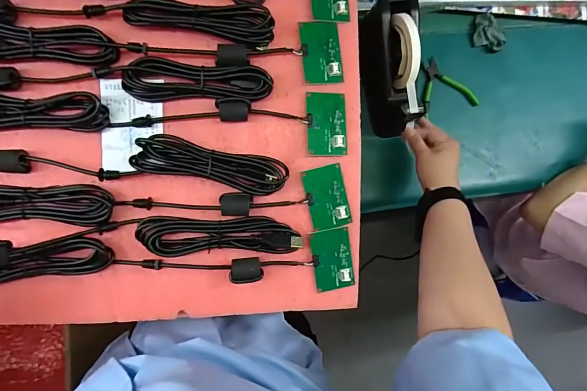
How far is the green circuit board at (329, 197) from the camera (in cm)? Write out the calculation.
Edges: (318, 167), (333, 228)
True size ≈ 6.9 cm
Apparent size = √((333 - 318)² + (228 - 167)²) = 63 px
Focal length ≈ 350 px
Distance = focal length · true size / apparent size = 350 · 6.9 / 63 = 38.3 cm
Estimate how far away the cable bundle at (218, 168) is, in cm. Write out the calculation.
Edges: (134, 143), (289, 175)
True size ≈ 16.2 cm
Apparent size = √((289 - 134)² + (175 - 143)²) = 158 px
Distance = focal length · true size / apparent size = 350 · 16.2 / 158 = 35.9 cm
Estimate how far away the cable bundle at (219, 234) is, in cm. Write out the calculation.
Edges: (134, 236), (301, 236)
True size ≈ 17.4 cm
Apparent size = 301 - 134 = 167 px
Distance = focal length · true size / apparent size = 350 · 17.4 / 167 = 36.5 cm
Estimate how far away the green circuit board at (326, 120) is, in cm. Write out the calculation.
Edges: (325, 92), (327, 156)
True size ≈ 6.9 cm
Apparent size = √((327 - 325)² + (156 - 92)²) = 64 px
Distance = focal length · true size / apparent size = 350 · 6.9 / 64 = 37.7 cm
